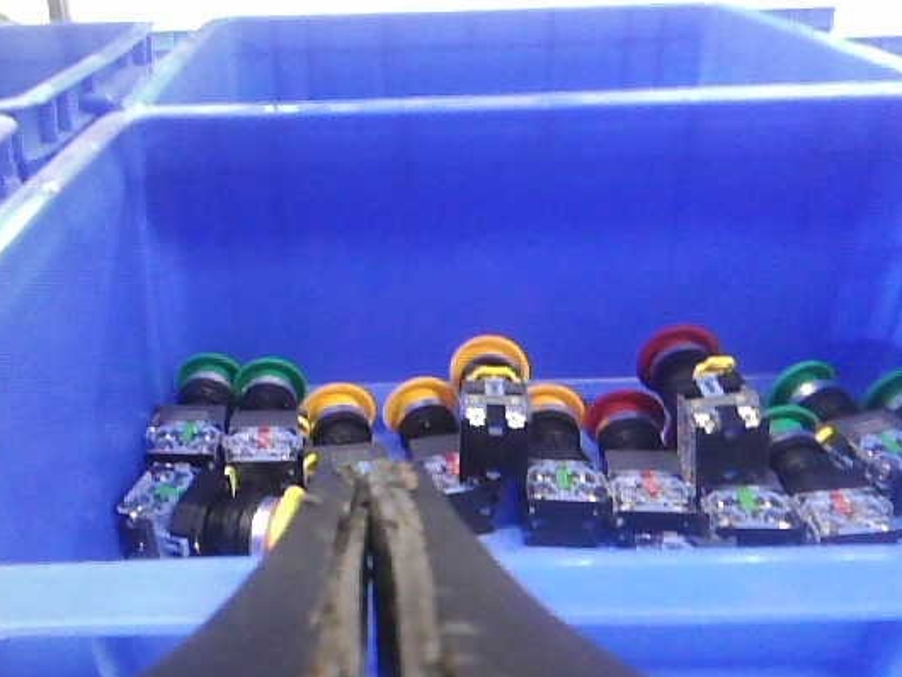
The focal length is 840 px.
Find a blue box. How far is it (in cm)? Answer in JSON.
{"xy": [642, 46], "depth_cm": 69.2}
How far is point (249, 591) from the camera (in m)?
0.080
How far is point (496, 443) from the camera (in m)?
0.362
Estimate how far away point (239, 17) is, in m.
0.670
